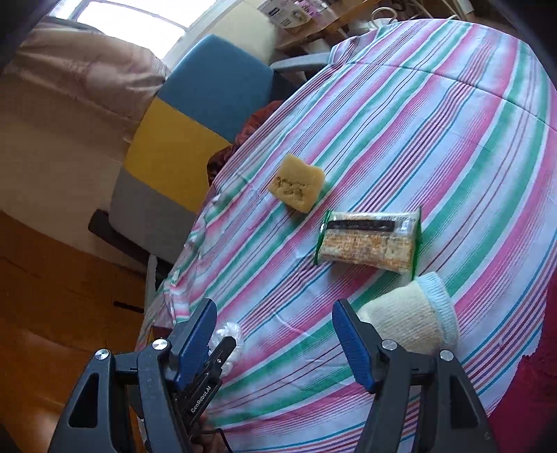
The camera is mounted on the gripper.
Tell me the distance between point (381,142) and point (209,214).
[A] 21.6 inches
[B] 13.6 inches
B
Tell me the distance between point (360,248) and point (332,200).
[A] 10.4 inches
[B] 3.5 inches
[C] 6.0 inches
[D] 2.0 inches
B
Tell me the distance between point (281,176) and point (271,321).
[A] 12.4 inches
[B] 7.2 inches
B
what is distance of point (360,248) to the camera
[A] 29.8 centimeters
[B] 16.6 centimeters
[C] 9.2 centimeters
B
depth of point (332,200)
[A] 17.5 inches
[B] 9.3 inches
B
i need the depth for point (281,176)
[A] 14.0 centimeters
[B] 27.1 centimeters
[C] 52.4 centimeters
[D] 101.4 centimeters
B
